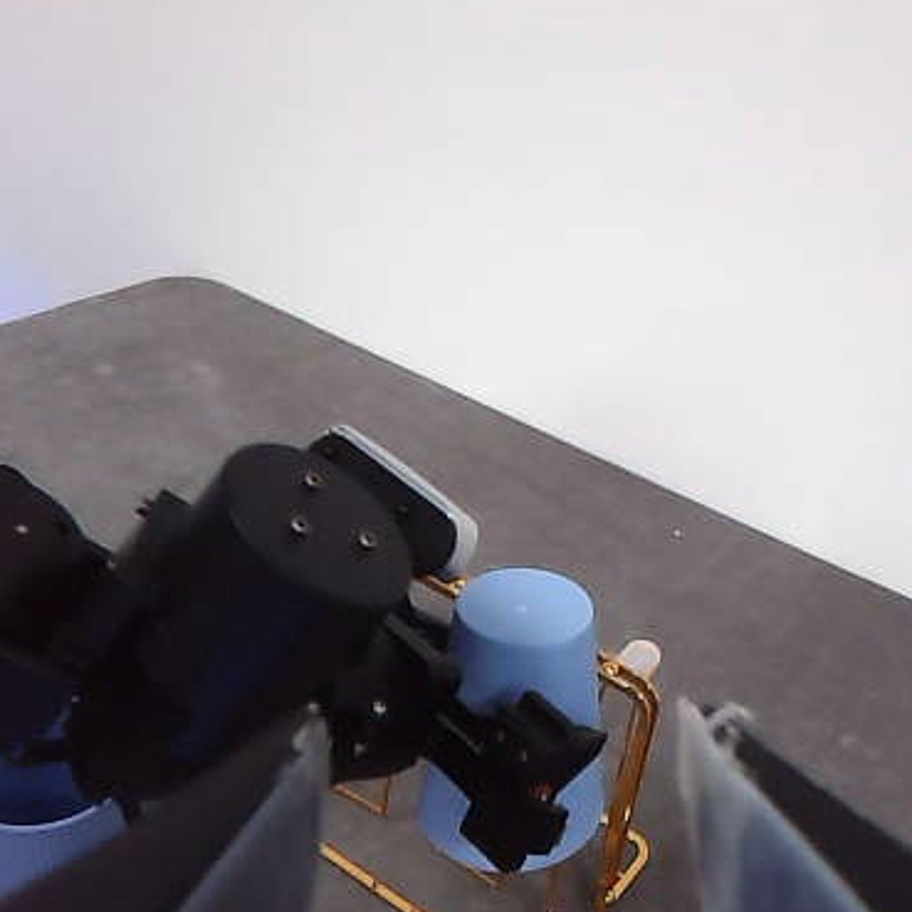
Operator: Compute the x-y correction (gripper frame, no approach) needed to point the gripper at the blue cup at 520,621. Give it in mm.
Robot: left by 2, then down by 81
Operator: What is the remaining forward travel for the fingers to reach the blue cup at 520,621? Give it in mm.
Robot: 204
